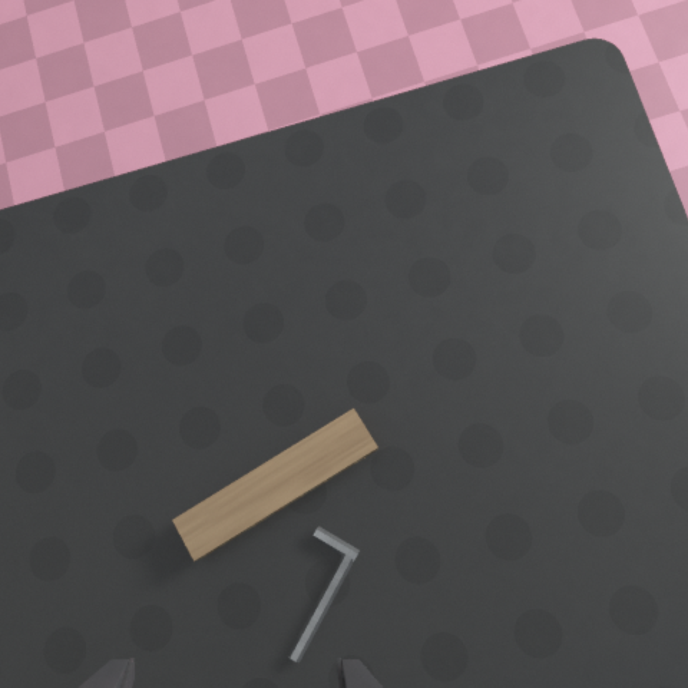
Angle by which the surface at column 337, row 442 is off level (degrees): 0°
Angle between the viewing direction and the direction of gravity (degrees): 12°
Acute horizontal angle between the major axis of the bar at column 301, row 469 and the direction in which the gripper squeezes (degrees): 31°
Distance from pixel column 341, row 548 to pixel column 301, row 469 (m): 0.05 m
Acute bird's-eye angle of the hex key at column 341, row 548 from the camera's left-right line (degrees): 61°
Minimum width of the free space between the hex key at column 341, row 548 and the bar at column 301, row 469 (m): 0.02 m
